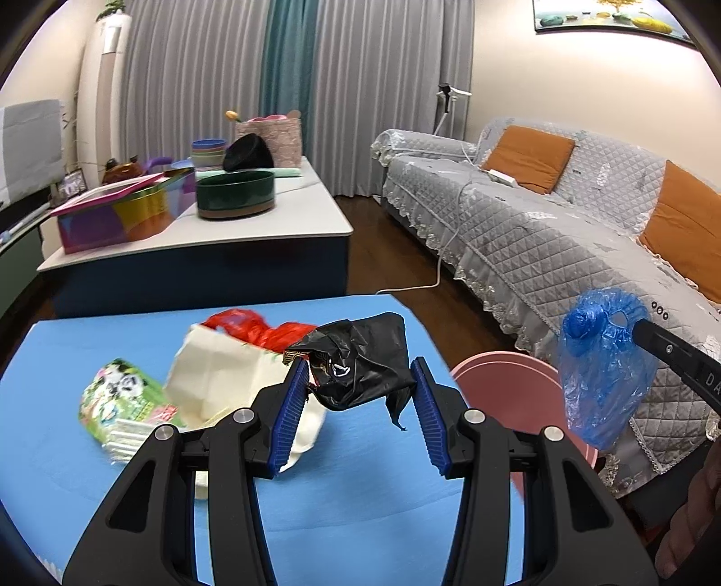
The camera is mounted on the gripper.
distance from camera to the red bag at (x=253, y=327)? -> 25.9 centimeters.
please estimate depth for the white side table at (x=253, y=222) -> 37.6 centimeters.
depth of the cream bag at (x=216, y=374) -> 18.8 centimeters.
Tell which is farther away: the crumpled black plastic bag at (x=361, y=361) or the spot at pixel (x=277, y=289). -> The spot at pixel (x=277, y=289).
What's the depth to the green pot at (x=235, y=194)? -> 36.8 centimeters.
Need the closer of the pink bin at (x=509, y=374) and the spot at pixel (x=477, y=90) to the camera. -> The pink bin at (x=509, y=374).
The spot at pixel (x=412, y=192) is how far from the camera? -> 129.5 centimeters.
